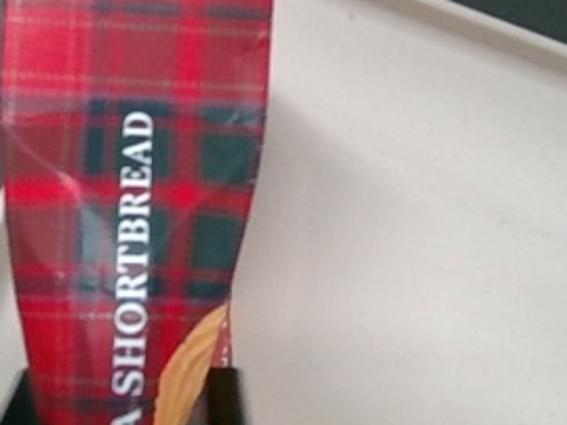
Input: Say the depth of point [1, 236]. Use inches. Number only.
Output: 8.7
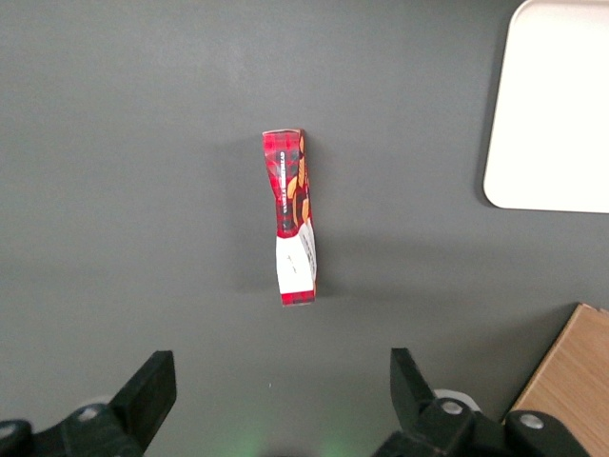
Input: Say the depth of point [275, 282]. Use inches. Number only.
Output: 22.4
